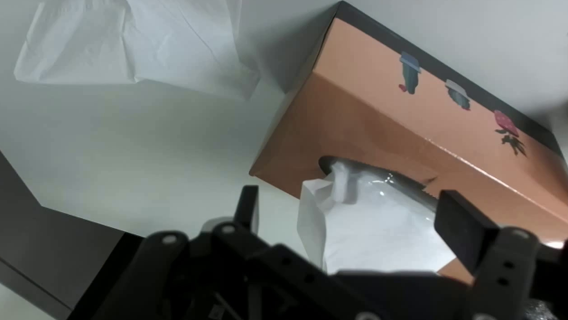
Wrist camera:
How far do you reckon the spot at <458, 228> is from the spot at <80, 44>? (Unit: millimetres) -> Around 344 mm.
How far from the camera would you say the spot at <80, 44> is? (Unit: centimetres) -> Around 31 cm.
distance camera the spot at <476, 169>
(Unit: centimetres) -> Around 21 cm.
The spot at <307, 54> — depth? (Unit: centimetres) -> Around 32 cm.
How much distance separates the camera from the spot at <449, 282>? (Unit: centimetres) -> Around 9 cm.
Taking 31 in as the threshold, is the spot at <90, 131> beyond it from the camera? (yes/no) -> No.
